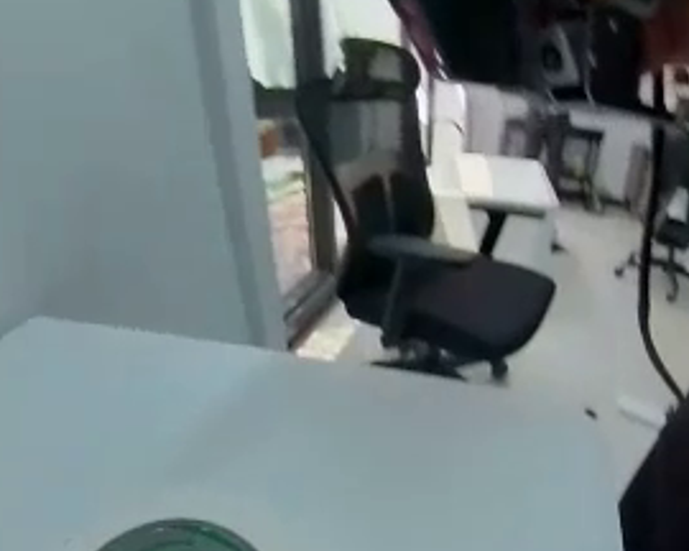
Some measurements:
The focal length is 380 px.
- real distance the surface at (496, 332) to the surface at (139, 65): 0.836m.
- sensor-to-surface at (611, 225) distance: 3.286m.
- less depth (the surface at (139, 65) vs the surface at (289, 271)): The surface at (139, 65).
- the surface at (21, 406) depth from viewpoint: 0.228m.
- the surface at (315, 90) range from camera: 0.949m.
- estimated 3D distance, the surface at (289, 271) to the surface at (315, 90): 1.068m.
- the surface at (496, 332) depth: 0.832m.
